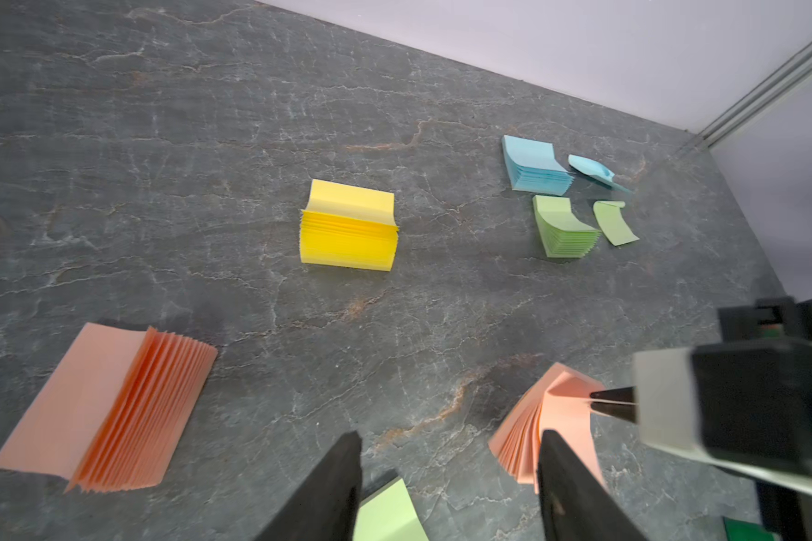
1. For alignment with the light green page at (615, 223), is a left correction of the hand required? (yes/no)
no
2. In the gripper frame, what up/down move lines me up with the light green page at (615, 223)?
The gripper should go 4.7 cm down.
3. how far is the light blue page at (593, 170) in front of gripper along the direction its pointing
Around 39.6 cm to go.
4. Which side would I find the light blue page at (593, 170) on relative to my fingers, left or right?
It's right for the light blue page at (593, 170).
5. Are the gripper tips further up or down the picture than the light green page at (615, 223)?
In the picture, the gripper tips appear further down.
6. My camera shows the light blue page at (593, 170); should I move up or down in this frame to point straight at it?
Up, toward the light blue page at (593, 170).
